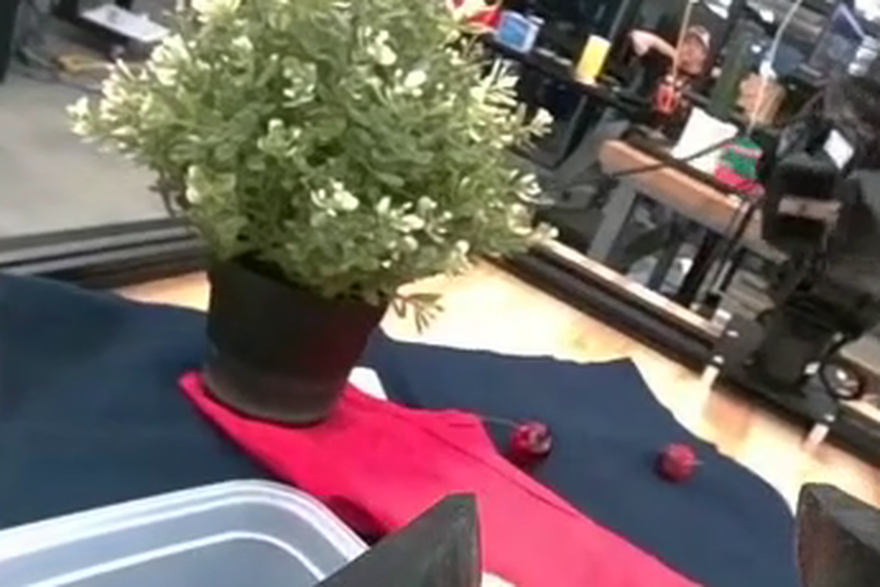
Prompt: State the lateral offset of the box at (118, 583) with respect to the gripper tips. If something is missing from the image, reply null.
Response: left by 145 mm

